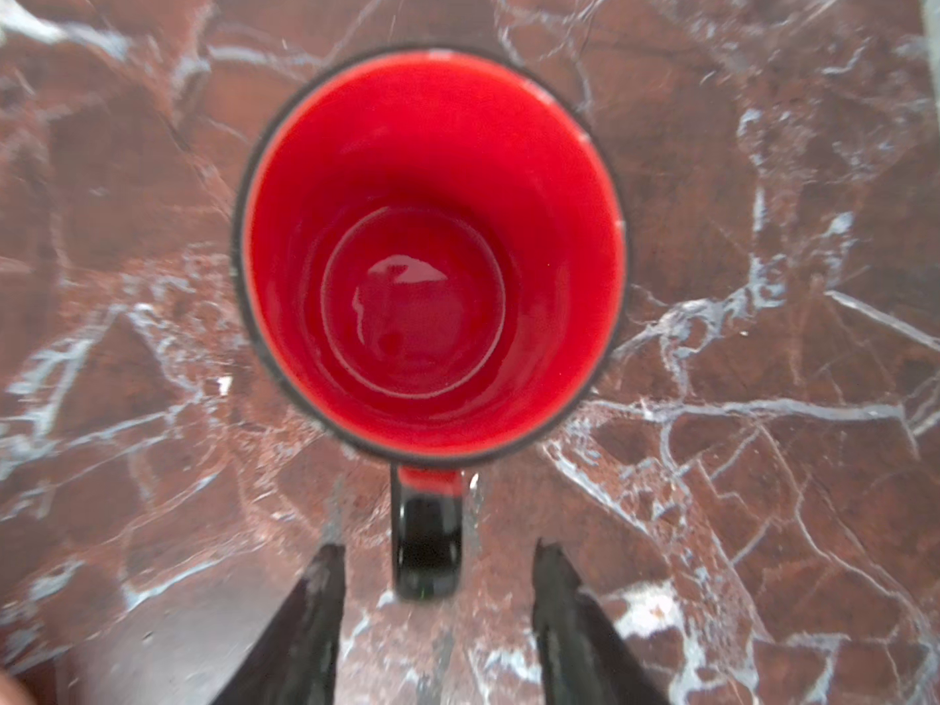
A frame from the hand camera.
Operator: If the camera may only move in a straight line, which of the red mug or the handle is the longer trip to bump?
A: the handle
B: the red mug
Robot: B
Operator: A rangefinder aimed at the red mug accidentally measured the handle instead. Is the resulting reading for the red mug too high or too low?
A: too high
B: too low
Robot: B
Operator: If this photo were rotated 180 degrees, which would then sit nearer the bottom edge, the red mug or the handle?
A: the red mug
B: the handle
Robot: A
